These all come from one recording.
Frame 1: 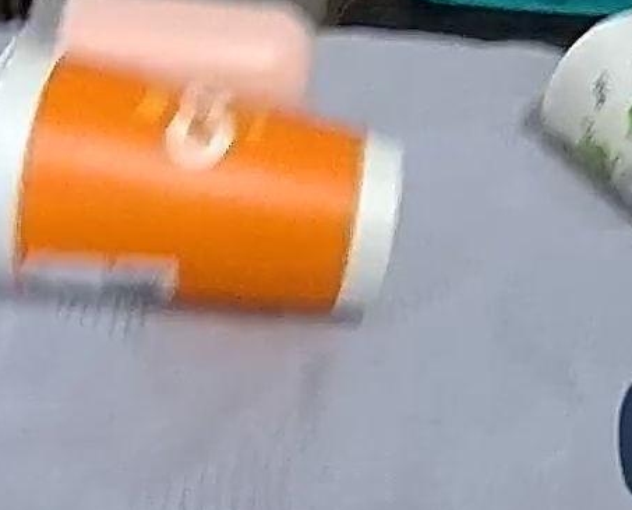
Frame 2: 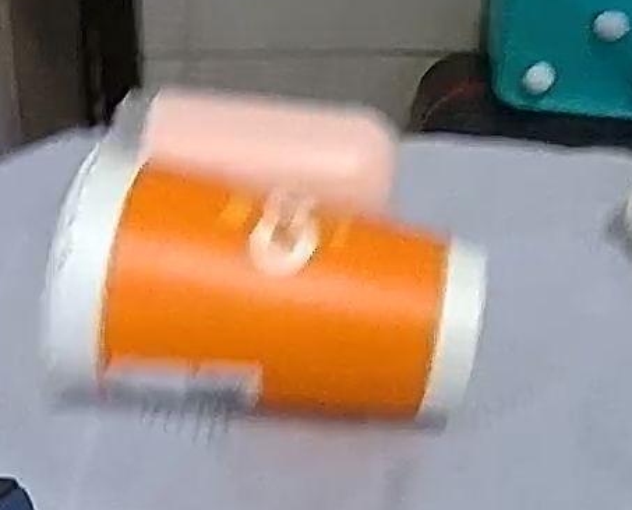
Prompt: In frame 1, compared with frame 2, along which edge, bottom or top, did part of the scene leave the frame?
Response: Top.

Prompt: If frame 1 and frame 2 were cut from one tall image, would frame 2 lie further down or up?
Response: Up.

